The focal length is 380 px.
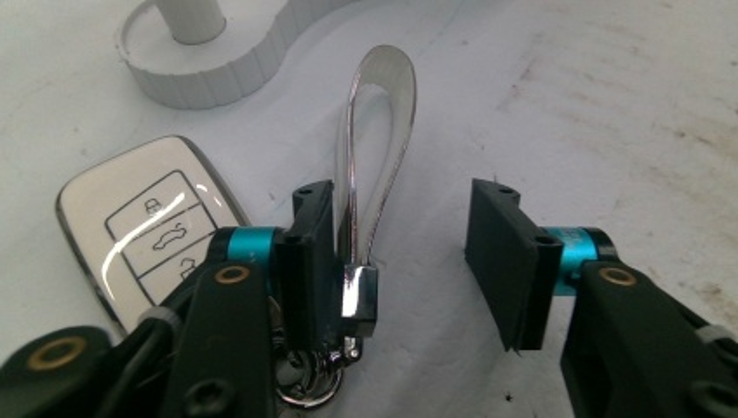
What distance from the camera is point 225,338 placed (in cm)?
5.1

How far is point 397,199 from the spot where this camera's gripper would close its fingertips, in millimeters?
10

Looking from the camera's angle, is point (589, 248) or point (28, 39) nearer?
point (589, 248)

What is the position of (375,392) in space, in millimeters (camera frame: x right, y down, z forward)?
(2, 45, 90)

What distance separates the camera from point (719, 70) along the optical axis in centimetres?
13.8

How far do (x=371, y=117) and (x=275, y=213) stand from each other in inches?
1.88

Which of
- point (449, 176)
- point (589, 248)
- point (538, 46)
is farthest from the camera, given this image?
point (538, 46)

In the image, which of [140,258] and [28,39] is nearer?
[140,258]

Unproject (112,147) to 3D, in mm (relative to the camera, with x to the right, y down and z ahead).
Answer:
(-88, -21, 129)

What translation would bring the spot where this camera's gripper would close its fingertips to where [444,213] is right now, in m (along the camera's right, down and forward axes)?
(0.012, -0.005, 0.001)

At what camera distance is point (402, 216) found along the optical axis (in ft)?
0.371

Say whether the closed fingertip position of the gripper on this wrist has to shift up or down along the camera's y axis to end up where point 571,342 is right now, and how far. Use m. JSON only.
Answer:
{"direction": "down", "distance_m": 0.018}

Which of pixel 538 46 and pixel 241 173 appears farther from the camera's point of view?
pixel 538 46

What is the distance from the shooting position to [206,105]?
0.135 meters

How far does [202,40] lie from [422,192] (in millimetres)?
95

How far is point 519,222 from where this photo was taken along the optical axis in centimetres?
7.5

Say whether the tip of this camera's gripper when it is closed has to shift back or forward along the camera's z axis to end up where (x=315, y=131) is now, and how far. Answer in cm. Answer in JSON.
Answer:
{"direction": "forward", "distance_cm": 1.8}

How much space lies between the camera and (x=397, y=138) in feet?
0.413

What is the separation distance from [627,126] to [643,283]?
86 mm

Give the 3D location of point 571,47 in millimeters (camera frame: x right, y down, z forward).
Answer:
(80, -63, 147)

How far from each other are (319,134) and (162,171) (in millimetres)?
50

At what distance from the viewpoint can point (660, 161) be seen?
0.394 ft

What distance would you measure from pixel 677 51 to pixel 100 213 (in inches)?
8.03

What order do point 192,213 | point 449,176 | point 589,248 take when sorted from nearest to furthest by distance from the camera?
1. point 589,248
2. point 192,213
3. point 449,176

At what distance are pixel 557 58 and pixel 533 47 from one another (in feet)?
0.033

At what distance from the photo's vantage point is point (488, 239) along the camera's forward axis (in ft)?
0.279

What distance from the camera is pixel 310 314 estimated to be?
0.231 ft
